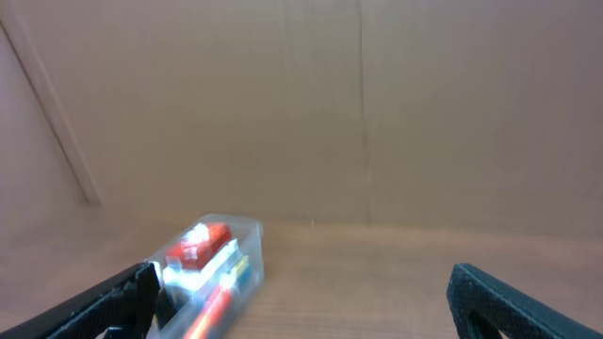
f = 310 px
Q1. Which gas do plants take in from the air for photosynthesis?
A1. Carbon dioxide

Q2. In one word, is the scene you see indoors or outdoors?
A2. Indoors

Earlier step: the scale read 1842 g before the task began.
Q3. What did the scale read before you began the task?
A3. 1842 g

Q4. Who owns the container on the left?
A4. I can't tell from the photo who owns it.

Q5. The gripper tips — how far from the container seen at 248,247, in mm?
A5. Approx. 437 mm

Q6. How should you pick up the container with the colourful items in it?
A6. Grip it gently by its sides and keep it level so nothing spills out.

